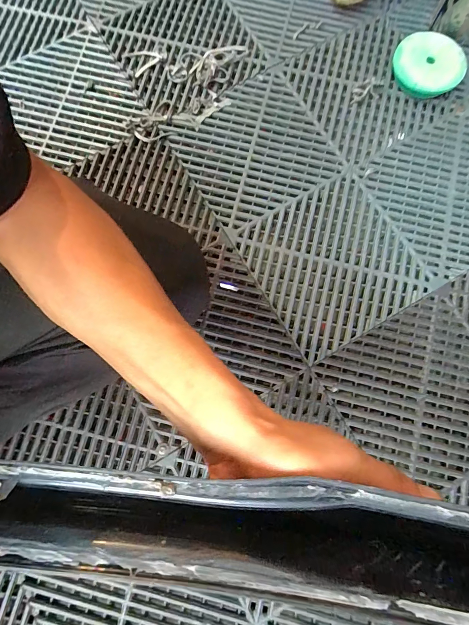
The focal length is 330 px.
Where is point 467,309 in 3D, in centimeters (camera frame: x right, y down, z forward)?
(29.7, -0.3, 43.1)

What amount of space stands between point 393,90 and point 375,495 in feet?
1.847

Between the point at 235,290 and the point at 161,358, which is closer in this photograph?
the point at 161,358

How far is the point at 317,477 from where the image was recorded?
0.166 m

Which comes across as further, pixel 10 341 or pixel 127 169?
pixel 127 169

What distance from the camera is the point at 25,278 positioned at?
235 mm

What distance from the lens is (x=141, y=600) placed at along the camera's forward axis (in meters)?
0.359

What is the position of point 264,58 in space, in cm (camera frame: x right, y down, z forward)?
(4.5, -37.8, 50.4)

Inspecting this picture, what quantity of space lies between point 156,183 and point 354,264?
29.4cm

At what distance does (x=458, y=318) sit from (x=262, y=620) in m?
0.417

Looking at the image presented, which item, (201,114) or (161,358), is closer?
(161,358)

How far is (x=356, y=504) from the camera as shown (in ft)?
0.531

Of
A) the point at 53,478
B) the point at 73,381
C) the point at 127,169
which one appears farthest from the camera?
the point at 127,169

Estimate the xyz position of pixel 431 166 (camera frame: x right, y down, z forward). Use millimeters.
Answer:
(276, -204, 476)

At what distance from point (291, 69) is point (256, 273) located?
12.67 inches

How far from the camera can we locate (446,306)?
1.410 feet

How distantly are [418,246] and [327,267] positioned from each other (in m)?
0.127

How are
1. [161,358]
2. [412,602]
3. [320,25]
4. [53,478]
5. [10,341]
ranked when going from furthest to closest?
1. [320,25]
2. [10,341]
3. [161,358]
4. [53,478]
5. [412,602]

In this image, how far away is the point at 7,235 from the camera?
22.7 cm

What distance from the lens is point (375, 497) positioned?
16.0 centimetres

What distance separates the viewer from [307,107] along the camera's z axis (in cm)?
49.0

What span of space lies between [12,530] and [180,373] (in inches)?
4.45

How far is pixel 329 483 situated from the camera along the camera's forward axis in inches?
6.47
